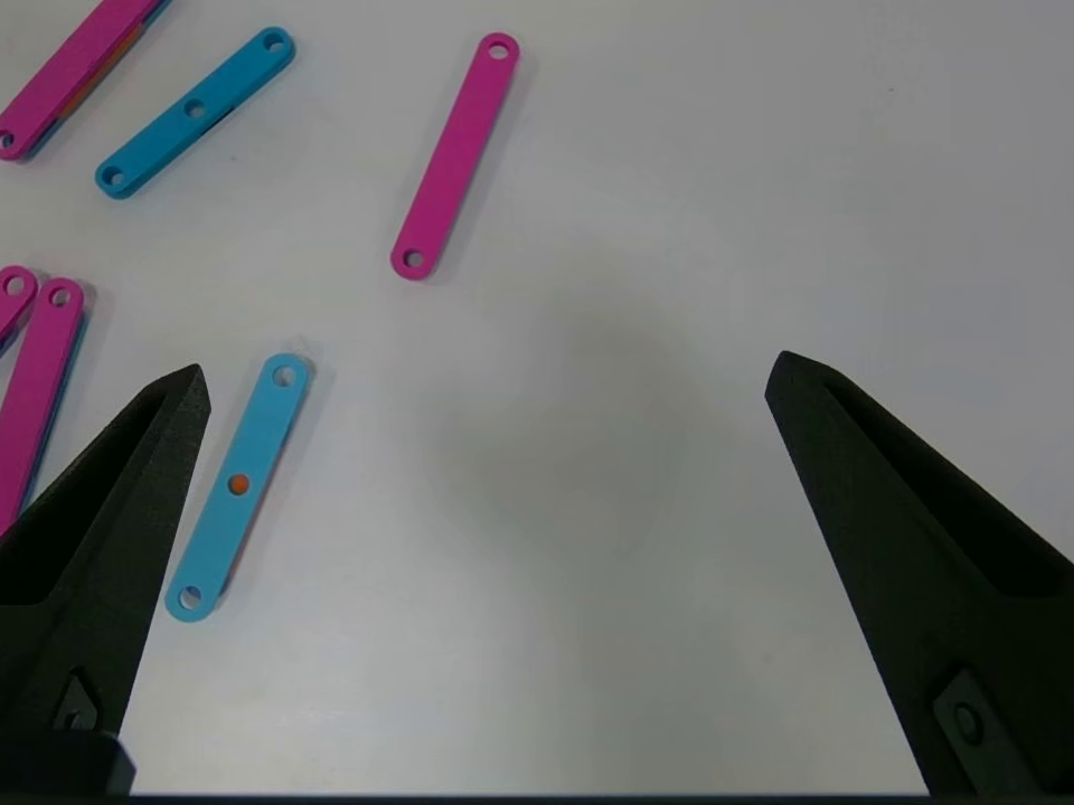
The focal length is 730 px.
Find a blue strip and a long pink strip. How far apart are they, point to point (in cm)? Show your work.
Blue strip: pixel (226, 518), depth ≈ 30.6 cm
Long pink strip: pixel (27, 412), depth ≈ 31.6 cm
Offset in the image plane ≈ 10.0 cm
Depth offset = 31.6 − 30.6 = 1.0 cm
Distance = √(offset in the image plane² + depth offset²) = √(10.0² + 1.0²) = 10.0 cm
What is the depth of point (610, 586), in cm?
31.0
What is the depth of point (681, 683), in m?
0.302
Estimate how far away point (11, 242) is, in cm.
34.2
